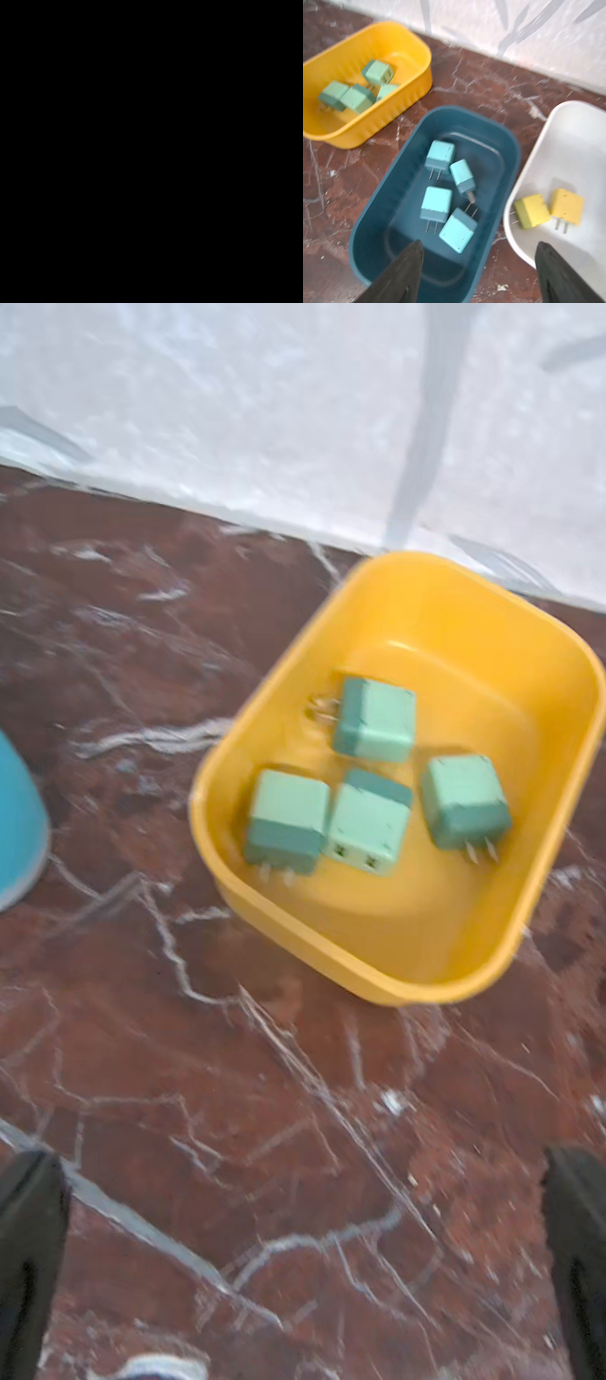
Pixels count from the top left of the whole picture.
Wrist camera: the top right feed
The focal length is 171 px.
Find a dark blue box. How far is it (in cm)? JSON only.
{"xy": [366, 249], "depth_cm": 22.4}
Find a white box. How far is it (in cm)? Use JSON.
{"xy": [582, 118], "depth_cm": 29.7}
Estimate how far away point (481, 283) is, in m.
0.249
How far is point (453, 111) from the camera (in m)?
0.279
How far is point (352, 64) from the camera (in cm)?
35.1
